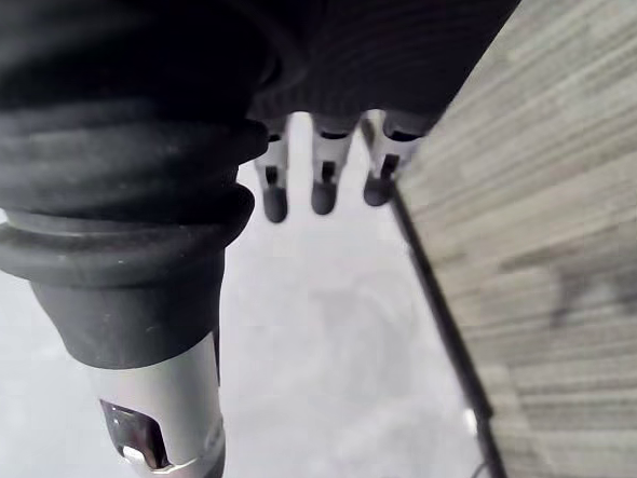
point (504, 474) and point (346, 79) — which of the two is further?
point (504, 474)

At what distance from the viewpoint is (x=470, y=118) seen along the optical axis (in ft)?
2.07

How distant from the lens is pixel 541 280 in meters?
0.57

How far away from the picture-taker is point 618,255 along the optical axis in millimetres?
497

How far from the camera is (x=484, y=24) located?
0.232 feet

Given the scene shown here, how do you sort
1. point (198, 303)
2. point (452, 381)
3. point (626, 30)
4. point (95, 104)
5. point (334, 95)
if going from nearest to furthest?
point (95, 104) < point (198, 303) < point (334, 95) < point (626, 30) < point (452, 381)

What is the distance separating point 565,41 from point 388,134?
591 mm

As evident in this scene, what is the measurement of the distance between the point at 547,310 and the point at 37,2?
27.15 inches

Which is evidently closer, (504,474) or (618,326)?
(618,326)

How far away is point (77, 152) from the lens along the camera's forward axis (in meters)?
0.04

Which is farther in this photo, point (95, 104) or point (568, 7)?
point (568, 7)

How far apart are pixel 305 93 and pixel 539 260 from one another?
0.62m

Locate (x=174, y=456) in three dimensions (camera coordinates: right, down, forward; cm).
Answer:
(-3.4, 5.1, 7.2)

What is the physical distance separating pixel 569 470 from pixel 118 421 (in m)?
0.77

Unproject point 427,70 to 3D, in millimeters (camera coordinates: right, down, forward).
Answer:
(27, -42, 84)

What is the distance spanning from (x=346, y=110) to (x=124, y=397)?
0.09m

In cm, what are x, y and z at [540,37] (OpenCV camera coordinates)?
(35.4, -32.2, 54.8)

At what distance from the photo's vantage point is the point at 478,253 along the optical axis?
636 mm

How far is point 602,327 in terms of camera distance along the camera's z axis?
51.4cm

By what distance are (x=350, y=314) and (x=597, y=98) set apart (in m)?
0.48

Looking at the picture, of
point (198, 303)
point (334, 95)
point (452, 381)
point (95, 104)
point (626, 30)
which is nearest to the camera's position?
point (95, 104)

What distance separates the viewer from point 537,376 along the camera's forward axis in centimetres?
58.2

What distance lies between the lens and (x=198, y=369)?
7.1cm
